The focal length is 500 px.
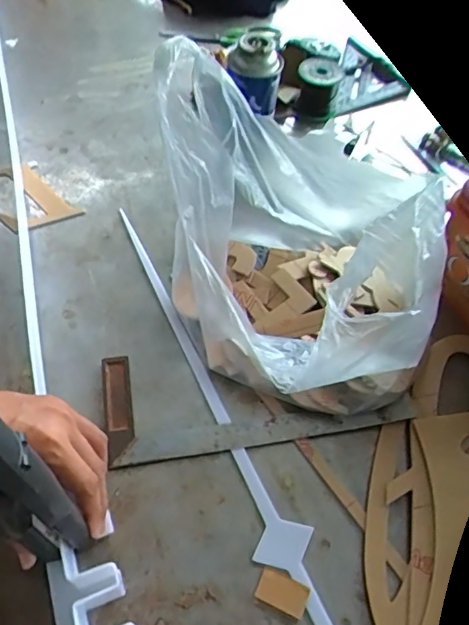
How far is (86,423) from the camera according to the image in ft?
1.344

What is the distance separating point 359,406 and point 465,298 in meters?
0.195

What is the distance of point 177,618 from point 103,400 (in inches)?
7.82

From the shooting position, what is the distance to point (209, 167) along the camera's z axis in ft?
1.271

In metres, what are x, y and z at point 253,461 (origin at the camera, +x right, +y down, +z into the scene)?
(0.018, 0.140, 0.467)

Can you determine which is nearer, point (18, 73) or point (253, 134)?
point (253, 134)

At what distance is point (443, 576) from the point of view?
16.17 inches

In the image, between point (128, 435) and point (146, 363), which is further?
point (146, 363)

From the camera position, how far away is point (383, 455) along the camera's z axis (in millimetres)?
477

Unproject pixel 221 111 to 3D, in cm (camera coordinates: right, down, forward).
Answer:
(-1.1, -16.3, 40.2)

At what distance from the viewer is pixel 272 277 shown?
552 millimetres

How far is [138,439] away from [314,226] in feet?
0.959

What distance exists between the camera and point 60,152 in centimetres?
69.4

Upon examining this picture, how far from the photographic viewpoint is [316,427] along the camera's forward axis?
49.0 centimetres

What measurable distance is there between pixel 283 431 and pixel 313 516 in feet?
0.269

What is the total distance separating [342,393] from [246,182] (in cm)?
22.4

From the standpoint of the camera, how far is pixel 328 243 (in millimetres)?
598

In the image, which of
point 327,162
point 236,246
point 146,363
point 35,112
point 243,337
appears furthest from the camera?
point 35,112

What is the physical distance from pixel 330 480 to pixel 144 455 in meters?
0.174

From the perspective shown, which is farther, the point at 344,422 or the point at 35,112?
the point at 35,112

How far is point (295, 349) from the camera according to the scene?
1.467ft

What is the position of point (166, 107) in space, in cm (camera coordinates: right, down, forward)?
(-4.6, -13.8, 33.5)

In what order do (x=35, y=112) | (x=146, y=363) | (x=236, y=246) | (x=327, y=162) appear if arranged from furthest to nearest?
(x=35, y=112) > (x=236, y=246) > (x=146, y=363) > (x=327, y=162)
